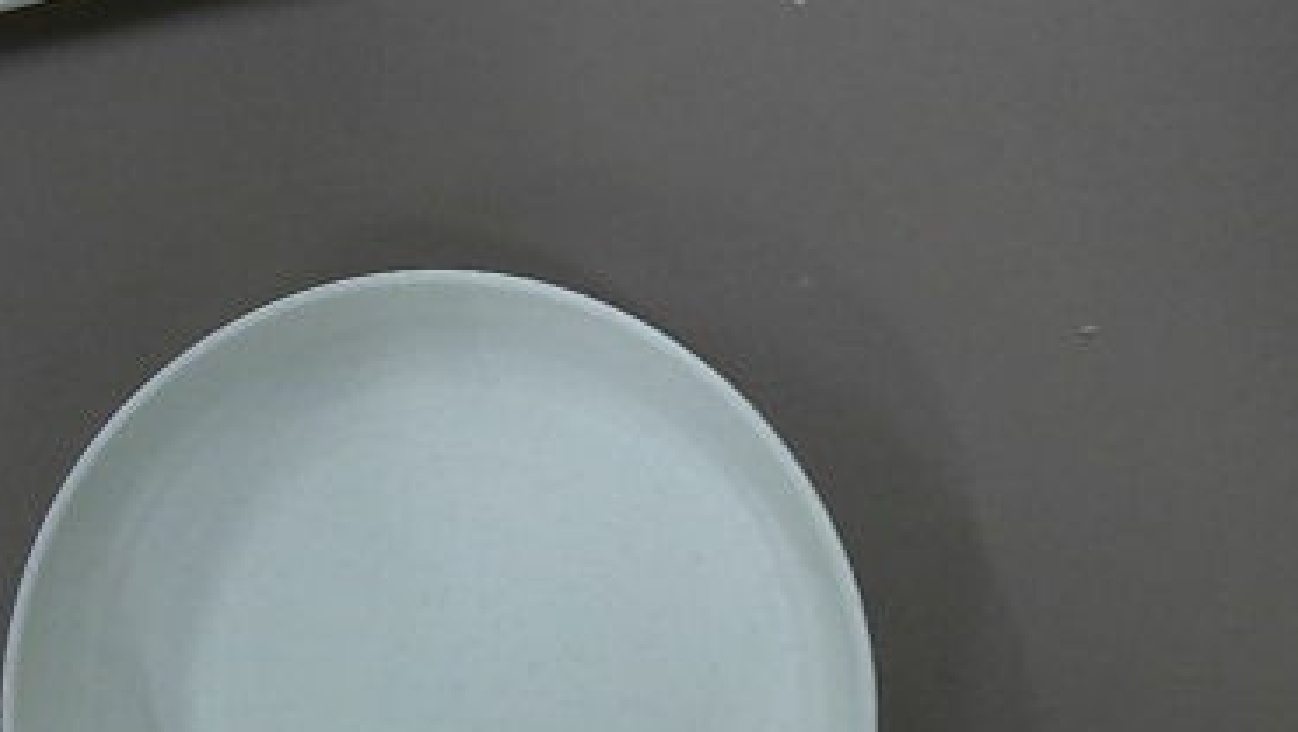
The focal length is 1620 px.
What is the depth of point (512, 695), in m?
0.380
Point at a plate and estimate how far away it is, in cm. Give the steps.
Pixel: (439, 716)
Opposite edges: (5, 703), (872, 703)
Size in pixels = 872 - 5 = 867 px
Physical size: about 19.7 cm
Distance = focal length * physical size / size in pixels = 1620 * 19.7 / 867 = 36.8 cm
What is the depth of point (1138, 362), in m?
0.379
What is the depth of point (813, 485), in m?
0.382
